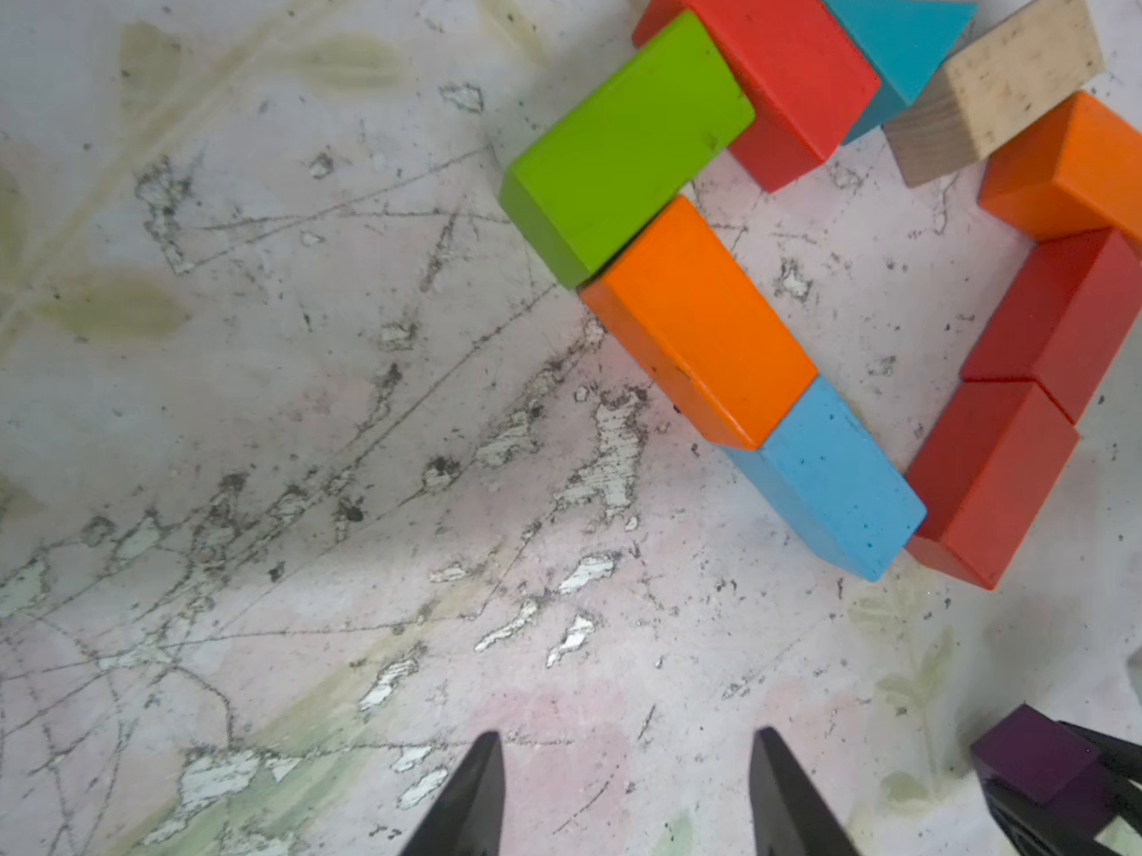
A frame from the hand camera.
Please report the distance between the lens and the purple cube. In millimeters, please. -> 204 mm
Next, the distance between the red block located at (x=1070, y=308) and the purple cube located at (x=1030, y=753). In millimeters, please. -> 146 mm
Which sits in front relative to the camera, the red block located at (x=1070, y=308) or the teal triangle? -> the teal triangle
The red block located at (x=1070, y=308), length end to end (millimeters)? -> 58 mm
